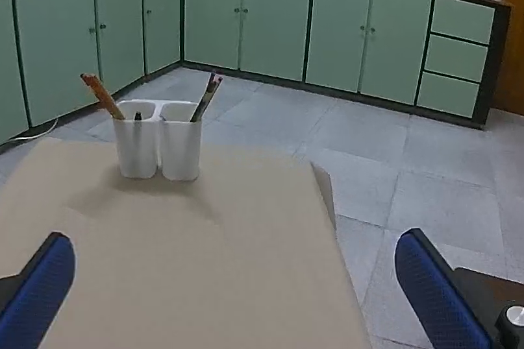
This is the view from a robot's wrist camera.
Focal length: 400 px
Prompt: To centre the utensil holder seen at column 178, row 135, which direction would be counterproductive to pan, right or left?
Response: right

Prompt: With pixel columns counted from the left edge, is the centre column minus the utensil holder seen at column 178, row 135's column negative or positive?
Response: positive

